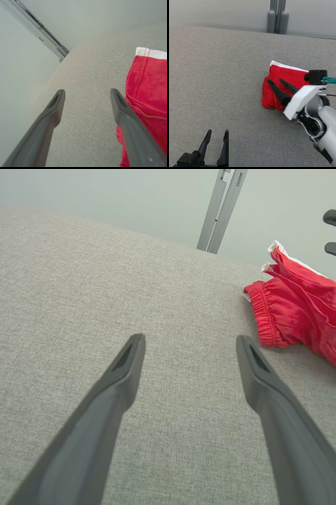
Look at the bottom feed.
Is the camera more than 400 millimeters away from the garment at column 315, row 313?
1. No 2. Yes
1.
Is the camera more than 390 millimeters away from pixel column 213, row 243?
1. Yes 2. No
1.
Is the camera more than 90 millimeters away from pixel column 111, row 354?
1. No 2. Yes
2.
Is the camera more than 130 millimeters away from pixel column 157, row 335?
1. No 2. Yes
2.
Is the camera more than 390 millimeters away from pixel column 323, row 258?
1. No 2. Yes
2.
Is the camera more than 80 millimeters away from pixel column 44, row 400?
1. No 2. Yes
2.
